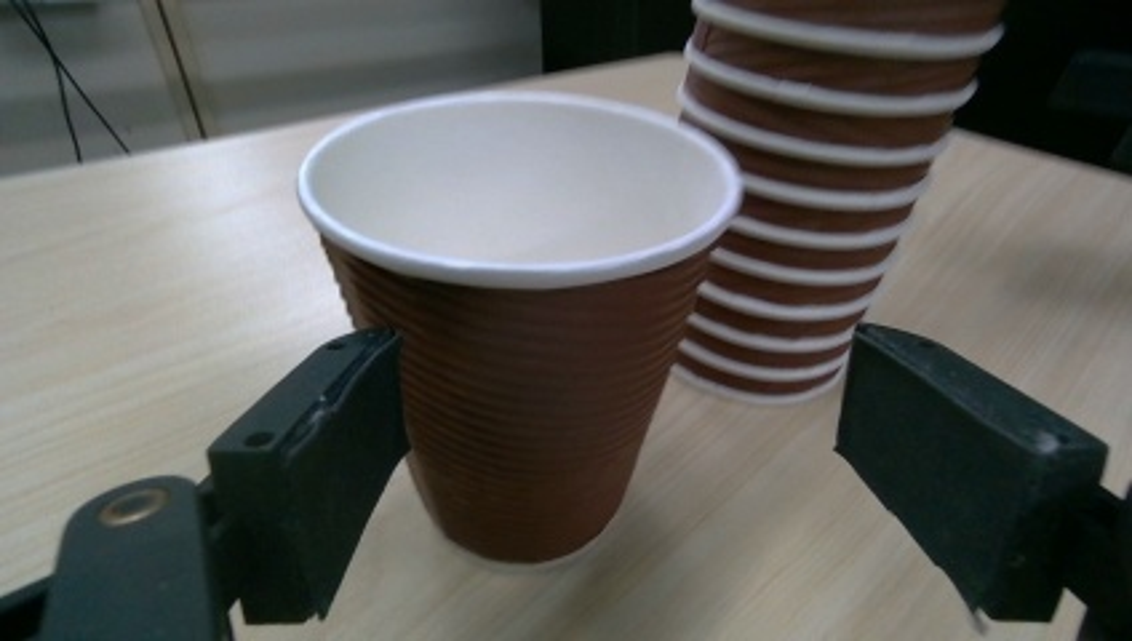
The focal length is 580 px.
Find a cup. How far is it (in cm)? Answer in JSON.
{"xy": [521, 212], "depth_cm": 17.1}
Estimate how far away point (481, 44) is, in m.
1.56
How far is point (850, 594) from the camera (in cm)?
16.5
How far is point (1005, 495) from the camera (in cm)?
6.5
